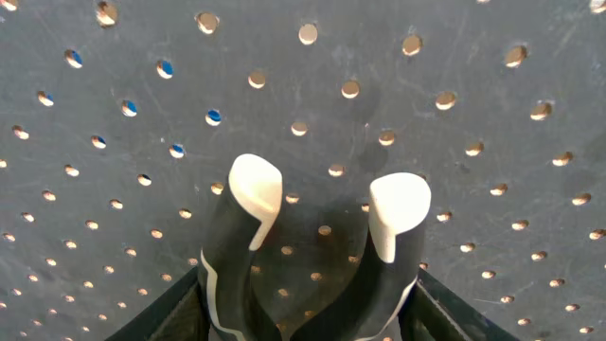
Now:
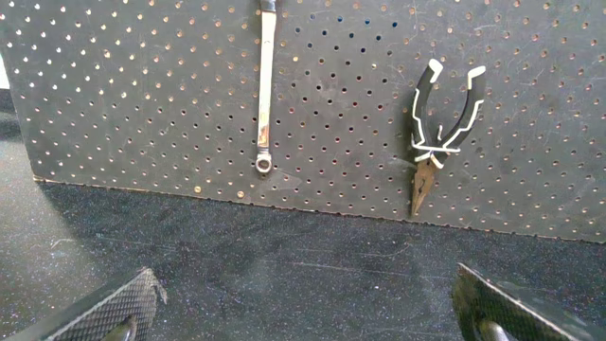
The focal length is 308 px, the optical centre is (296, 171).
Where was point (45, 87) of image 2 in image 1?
out of view
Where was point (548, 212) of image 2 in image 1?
out of view
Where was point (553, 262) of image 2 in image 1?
out of view
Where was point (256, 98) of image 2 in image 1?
out of view
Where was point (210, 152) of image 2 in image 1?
out of view
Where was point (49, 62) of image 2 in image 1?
out of view
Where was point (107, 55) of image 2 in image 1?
out of view
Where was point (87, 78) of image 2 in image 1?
out of view
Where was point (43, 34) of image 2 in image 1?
out of view
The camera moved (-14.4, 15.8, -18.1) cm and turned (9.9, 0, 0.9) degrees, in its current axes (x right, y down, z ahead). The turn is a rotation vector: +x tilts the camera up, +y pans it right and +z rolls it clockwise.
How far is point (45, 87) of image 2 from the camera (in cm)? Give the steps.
In image 1: out of view, so can't triangulate
Depth by eye: about 33.3 cm
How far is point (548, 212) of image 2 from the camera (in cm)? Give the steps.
In image 1: out of view, so can't triangulate
Depth by eye: about 34.4 cm
